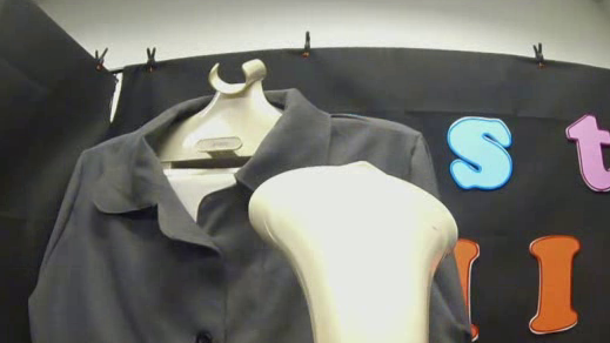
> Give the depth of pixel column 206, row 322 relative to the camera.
About 0.310 m
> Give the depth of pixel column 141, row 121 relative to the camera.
About 1.280 m
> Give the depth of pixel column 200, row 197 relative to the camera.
About 0.369 m
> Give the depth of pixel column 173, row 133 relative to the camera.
About 0.441 m
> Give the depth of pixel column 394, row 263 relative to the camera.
About 0.129 m
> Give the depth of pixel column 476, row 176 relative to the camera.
About 1.019 m
